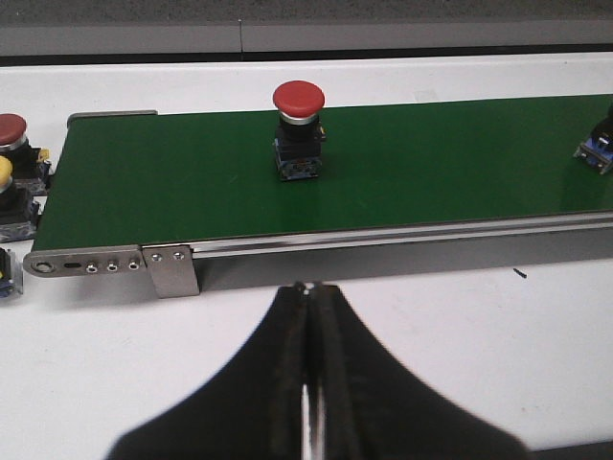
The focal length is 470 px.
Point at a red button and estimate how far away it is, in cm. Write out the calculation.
Pixel: (299, 98)
Opposite edges: (273, 99), (324, 99)
Span in the image = 324 - 273 = 51 px
Actual span ≈ 3.7 cm
Depth = focal length × actual span / span in the image = 470 × 3.7 / 51 = 34.1 cm
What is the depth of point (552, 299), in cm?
41.8
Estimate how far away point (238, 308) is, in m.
0.397
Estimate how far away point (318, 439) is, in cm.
9.6
